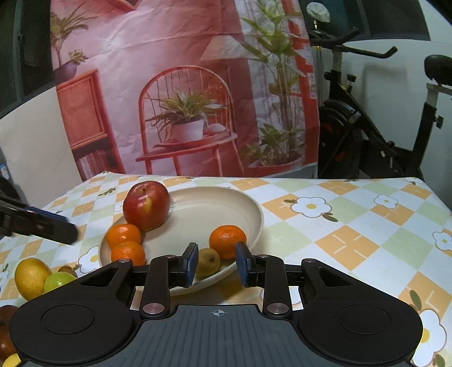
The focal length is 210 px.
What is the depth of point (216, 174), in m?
0.997
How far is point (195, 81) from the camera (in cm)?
79.6
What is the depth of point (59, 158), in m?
0.990
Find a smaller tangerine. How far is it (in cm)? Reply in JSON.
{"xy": [130, 250], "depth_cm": 19.9}
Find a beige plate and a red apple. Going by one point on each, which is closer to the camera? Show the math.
Beige plate: at (198, 211), depth ≈ 29.6 cm
Red apple: at (146, 203), depth ≈ 25.0 cm
Compare the depths: 25.0 < 29.6
Closer: red apple
